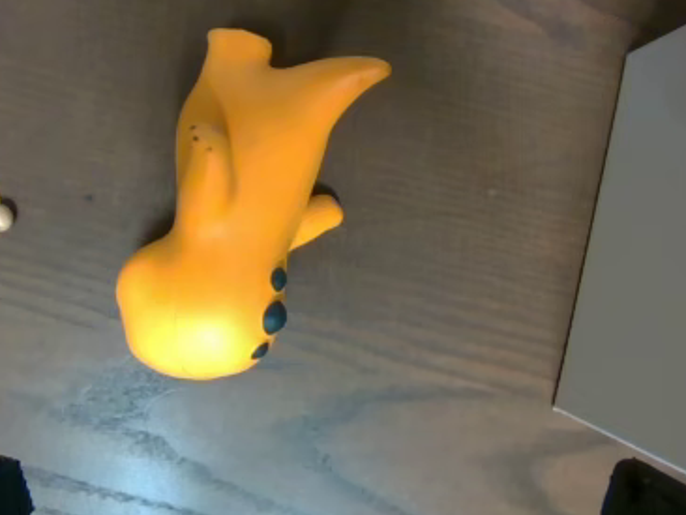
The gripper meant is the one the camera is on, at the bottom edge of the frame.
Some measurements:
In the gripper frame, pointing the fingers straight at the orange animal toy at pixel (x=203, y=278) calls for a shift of 38mm to the left and 28mm down.
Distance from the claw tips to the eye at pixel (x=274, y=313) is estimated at 142mm.
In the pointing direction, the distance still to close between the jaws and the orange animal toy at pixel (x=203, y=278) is 132mm.
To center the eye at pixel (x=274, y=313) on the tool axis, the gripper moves 12mm to the left and 44mm down.
